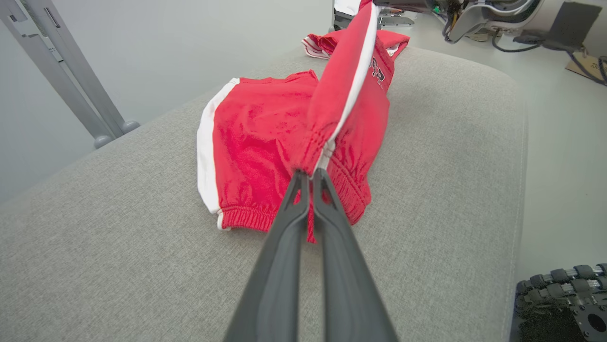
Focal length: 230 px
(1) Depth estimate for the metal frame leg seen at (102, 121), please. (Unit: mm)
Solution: 533 millimeters
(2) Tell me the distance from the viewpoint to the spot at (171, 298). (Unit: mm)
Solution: 166 millimeters
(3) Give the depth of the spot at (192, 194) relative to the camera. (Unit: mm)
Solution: 231 millimeters
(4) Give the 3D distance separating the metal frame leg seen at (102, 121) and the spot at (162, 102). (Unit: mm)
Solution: 148 millimeters
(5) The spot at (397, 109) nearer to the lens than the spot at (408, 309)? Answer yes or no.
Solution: No
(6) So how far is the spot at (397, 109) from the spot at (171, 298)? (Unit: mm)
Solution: 341 millimeters
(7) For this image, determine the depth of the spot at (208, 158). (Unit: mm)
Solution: 230 millimeters
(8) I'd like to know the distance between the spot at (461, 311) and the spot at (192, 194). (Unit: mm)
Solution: 255 millimeters
